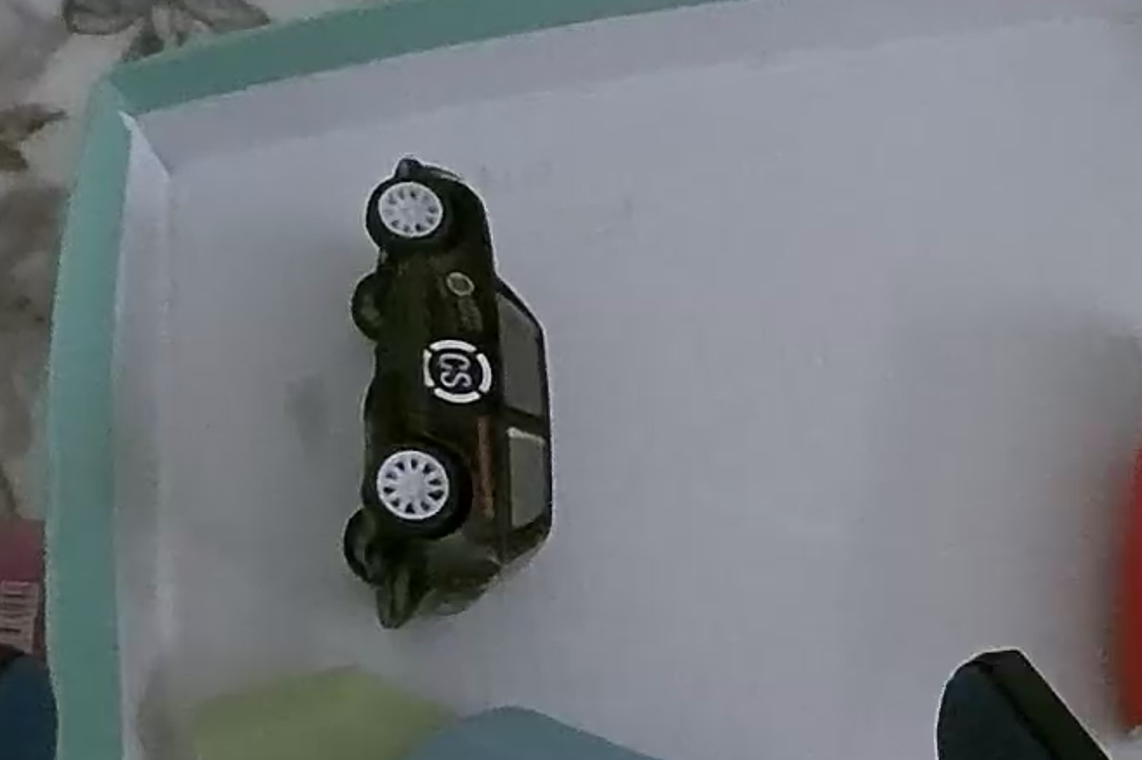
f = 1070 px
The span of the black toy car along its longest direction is 6.6 centimeters.
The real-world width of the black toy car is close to 2.6 centimeters.
